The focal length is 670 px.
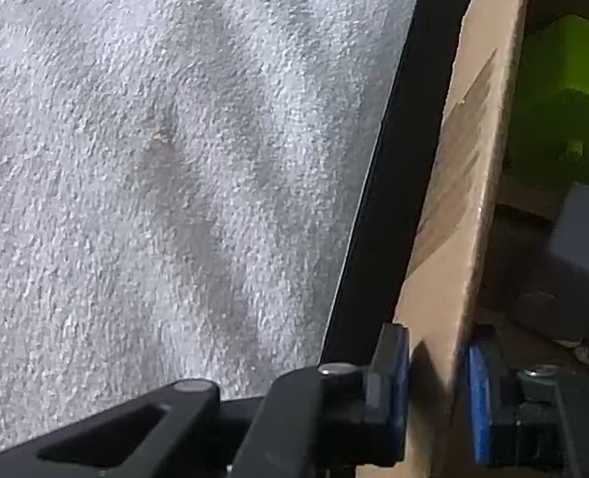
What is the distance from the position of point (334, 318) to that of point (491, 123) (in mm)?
82

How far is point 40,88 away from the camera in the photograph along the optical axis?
10.89 inches

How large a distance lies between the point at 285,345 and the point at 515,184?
0.106 m

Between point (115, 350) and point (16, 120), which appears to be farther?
point (16, 120)

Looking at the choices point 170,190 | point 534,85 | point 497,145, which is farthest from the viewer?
point 170,190

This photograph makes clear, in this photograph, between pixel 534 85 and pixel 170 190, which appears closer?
pixel 534 85

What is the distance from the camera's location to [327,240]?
251mm

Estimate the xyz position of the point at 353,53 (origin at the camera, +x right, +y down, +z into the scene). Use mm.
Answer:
(24, -81, 284)

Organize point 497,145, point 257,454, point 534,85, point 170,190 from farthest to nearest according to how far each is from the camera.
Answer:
1. point 170,190
2. point 534,85
3. point 497,145
4. point 257,454

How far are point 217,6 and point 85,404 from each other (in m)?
0.181

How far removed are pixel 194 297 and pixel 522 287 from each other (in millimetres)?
116

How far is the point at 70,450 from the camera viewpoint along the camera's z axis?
3.21 inches

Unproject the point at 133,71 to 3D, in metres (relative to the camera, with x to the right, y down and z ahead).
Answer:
(-0.072, -0.071, 0.279)

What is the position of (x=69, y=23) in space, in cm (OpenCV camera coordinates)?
(-11.0, -9.7, 29.0)

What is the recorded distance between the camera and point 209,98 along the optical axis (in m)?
0.273

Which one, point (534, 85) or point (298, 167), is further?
point (298, 167)

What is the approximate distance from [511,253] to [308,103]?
10.4 centimetres

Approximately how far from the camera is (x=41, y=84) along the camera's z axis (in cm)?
27.7

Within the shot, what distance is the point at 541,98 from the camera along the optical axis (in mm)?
214

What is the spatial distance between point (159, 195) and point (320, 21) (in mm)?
108

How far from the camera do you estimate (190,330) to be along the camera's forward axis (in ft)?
0.782

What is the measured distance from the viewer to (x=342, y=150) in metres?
0.265

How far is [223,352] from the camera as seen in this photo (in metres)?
0.235
